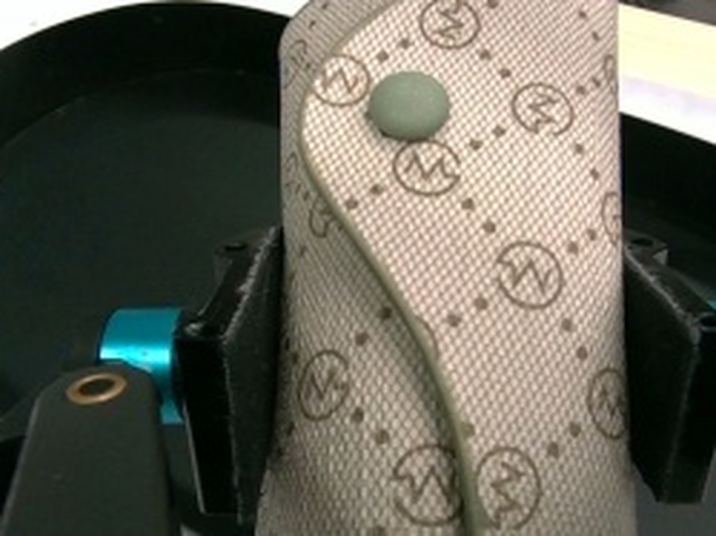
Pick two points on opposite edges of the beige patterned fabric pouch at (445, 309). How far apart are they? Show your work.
Real size ≈ 4.8 cm
Opposite edges: (287, 309), (620, 309)
Size in pixels = 620 - 287 = 333 px
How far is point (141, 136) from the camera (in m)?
0.22
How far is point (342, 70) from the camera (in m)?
0.09
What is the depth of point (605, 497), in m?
0.08
